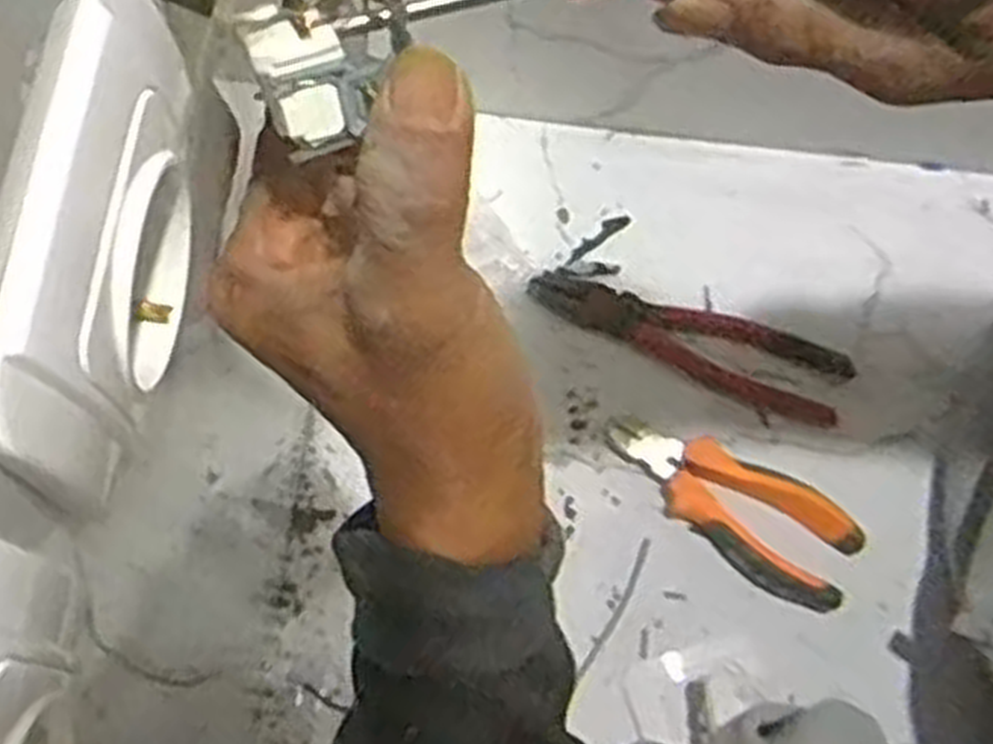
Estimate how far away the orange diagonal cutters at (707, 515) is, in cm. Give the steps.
Edges: (611, 423), (854, 555)
Physical size ≈ 16.0 cm
Size in the image = √((854 - 611)² + (555 - 423)²) = 277 px
Focal length ≈ 1130 px
Distance = focal length · physical size / size in the image = 1130 · 16.0 / 277 = 65.3 cm
